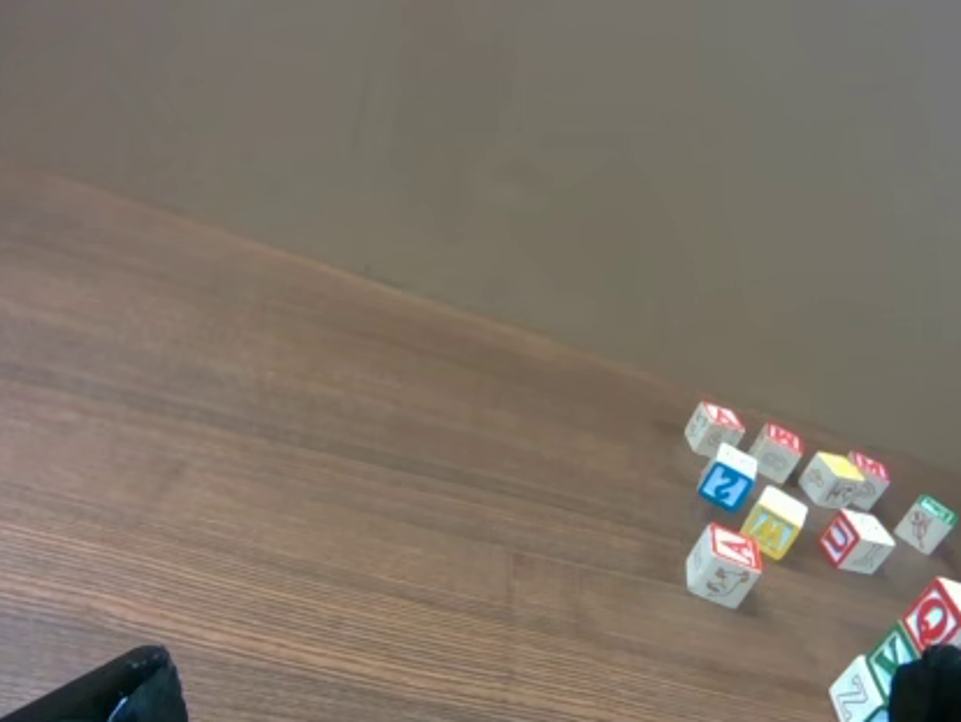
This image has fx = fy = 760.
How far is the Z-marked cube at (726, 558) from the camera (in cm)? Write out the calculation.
Physical size ≈ 3.9 cm
Endpoints: (709, 598), (737, 534)
Size in the image = √((737 − 709)² + (598 − 534)²) = 70 px
Depth = focal length × physical size / size in the image = 760 × 3.9 / 70 = 42.3 cm
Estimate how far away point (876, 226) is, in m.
0.605
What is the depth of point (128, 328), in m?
0.418
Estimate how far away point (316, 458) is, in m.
0.386
